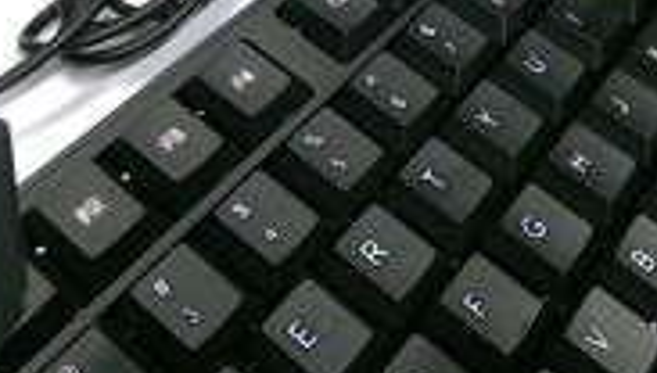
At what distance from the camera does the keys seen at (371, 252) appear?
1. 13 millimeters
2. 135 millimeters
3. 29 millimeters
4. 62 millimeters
2
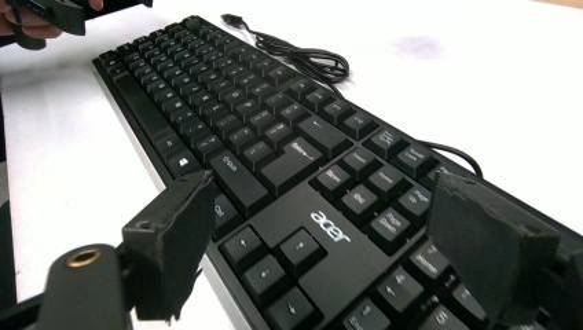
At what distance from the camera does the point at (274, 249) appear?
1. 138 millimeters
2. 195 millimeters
1
